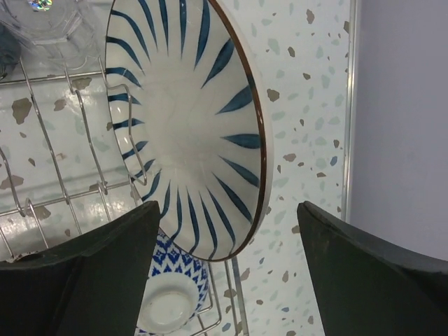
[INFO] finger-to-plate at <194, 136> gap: 0.067 metres.
